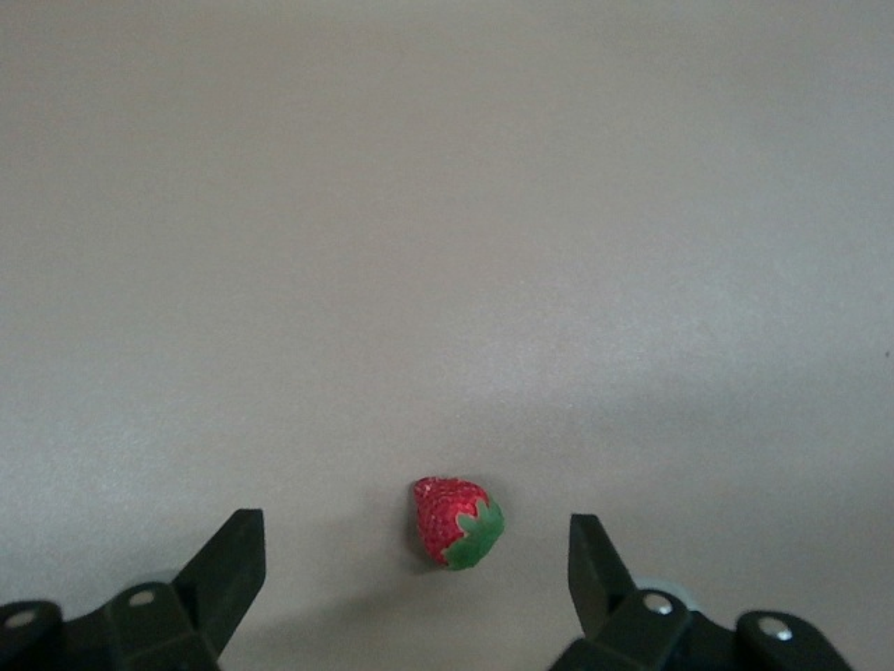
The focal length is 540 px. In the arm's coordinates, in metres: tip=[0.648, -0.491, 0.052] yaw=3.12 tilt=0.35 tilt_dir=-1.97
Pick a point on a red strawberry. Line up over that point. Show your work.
Red strawberry: at (461, 523)
Where the gripper would land: (408, 528)
Offset right in the picture: about 0.017 m
Offset up in the picture: about 0.004 m
Picture right, in the arm's axes = (cos(yaw), sin(yaw)) = (cos(3.12), sin(3.12)) = (-1.000, 0.022)
Picture up, in the arm's axes = (-sin(yaw), cos(yaw)) = (-0.022, -1.000)
Move = offset right * picture right + offset up * picture up = 0.017 * (-1.000, 0.022) + 0.004 * (-0.022, -1.000) = (-0.017, -0.004) m
New position = tip + move = (0.648, -0.491) + (-0.017, -0.004) = (0.631, -0.495) m
Distance to move = sqrt((-0.017)^2 + (-0.004)^2) = 0.017 m
Lined up before moving (within 0.02 m)? 0.017 < 0.02, so yes
